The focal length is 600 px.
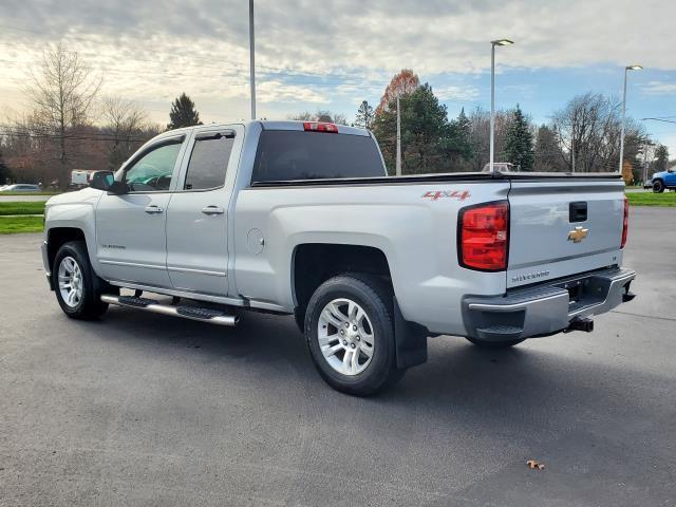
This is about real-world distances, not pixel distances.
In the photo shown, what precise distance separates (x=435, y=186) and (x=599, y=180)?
5.36 feet

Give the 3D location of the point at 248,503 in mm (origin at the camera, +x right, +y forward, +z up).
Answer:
(-441, 2982, -1236)

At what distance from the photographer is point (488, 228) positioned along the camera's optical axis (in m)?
3.66

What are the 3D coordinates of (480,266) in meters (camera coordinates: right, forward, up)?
(0.87, 3.69, -0.08)

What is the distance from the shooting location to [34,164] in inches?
1845

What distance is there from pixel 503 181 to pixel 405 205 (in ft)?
2.10

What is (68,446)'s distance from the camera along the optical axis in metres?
3.63

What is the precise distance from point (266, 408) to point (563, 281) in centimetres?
228

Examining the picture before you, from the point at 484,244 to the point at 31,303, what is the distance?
6.45 meters

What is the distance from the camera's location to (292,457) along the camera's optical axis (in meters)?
3.47

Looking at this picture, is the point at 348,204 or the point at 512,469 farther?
the point at 348,204

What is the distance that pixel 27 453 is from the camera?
353 cm

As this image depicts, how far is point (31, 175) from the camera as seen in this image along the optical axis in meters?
61.3

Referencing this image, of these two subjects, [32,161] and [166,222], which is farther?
[32,161]

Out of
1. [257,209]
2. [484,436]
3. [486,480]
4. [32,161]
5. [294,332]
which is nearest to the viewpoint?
[486,480]

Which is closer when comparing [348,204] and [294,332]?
[348,204]

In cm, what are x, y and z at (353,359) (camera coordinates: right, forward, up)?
(11, 449, -79)

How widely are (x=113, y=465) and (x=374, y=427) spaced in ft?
5.22

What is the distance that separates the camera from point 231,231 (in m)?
5.08

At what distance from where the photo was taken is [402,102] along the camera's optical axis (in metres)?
63.3

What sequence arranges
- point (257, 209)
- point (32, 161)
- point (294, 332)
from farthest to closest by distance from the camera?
point (32, 161) > point (294, 332) > point (257, 209)

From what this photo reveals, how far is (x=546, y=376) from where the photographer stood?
4.97m

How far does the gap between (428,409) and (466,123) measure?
72353 millimetres
